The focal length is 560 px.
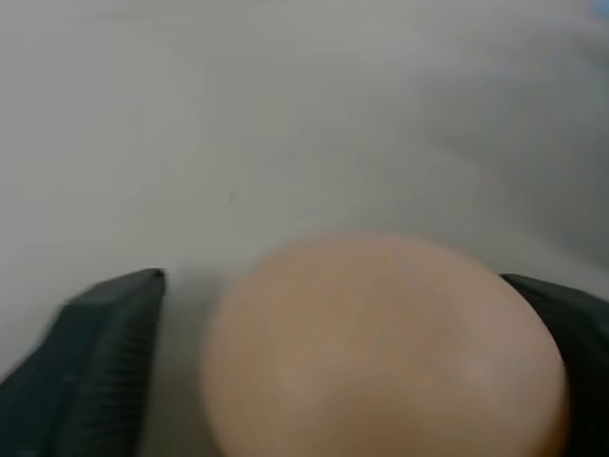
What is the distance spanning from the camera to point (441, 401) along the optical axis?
0.065 meters

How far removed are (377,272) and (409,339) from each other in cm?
1.1

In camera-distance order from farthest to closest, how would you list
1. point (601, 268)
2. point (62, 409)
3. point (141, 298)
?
point (601, 268), point (141, 298), point (62, 409)

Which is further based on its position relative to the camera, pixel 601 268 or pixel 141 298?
pixel 601 268

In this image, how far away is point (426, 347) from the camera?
0.067m

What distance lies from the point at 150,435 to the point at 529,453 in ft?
0.178

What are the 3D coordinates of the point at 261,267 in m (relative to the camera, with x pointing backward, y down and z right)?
(-0.083, 0.006, -0.007)

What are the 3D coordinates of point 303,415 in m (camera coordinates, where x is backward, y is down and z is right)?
(-0.065, 0.022, 0.000)

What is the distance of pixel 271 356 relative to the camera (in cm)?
6.9

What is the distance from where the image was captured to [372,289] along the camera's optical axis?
2.87 inches

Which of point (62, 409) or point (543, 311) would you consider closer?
point (62, 409)

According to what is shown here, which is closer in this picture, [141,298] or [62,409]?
[62,409]

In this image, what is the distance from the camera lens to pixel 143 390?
81 mm

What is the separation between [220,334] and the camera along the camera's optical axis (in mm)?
76

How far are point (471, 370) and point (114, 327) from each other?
1.81 inches

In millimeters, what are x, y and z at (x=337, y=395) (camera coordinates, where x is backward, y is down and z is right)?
(-65, 20, 4)

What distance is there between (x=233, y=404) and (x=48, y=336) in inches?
0.98

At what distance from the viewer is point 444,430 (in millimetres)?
64

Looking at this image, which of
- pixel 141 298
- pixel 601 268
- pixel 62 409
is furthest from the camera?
pixel 601 268

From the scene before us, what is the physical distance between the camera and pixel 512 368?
6.9 cm

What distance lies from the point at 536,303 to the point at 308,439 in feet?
0.142

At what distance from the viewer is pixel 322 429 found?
0.065 meters
